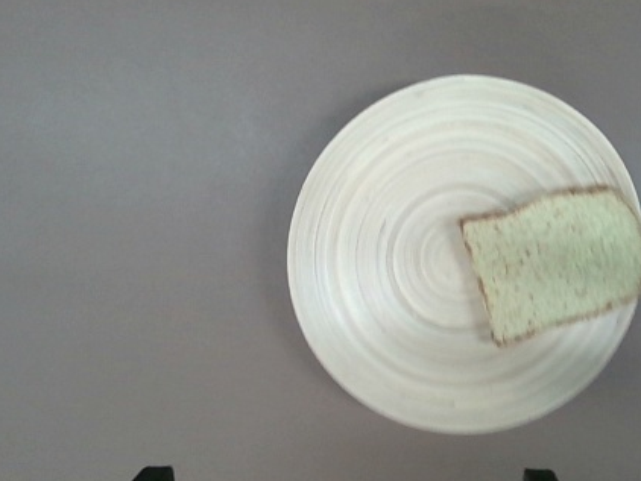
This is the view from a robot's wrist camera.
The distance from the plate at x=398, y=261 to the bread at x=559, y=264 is 14 centimetres.
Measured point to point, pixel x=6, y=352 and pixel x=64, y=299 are 7 centimetres apart.
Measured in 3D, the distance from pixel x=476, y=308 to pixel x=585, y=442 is 17 centimetres.
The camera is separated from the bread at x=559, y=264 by 48 centimetres.
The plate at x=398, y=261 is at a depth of 52 centimetres.
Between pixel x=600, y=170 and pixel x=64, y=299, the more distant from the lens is pixel x=64, y=299.
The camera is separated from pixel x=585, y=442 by 53 centimetres.
